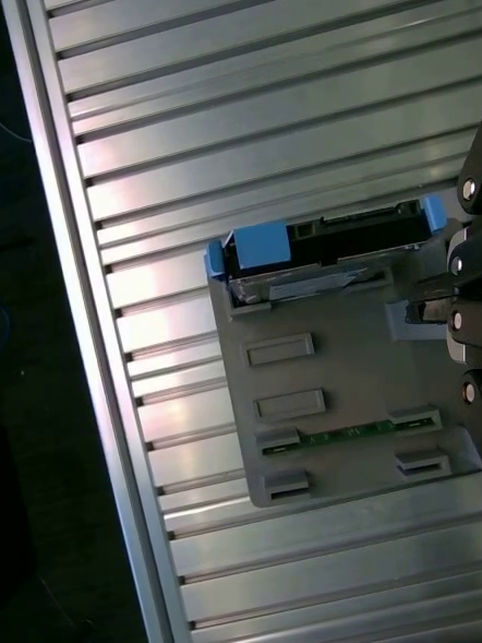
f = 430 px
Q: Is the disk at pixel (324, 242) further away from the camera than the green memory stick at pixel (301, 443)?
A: No.
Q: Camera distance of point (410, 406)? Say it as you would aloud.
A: Thirty-five centimetres.
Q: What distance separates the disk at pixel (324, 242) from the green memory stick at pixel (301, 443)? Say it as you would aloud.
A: Eighteen centimetres.
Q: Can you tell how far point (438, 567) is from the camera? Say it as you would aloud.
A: Thirty-five centimetres.
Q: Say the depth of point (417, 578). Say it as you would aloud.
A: Thirty-five centimetres.
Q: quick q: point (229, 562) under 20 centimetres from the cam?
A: No.
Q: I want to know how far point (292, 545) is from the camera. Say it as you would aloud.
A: Thirty-six centimetres.
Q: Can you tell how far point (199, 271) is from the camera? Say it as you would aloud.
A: Thirty-seven centimetres.
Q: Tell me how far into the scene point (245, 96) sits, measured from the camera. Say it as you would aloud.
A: Thirty-eight centimetres.
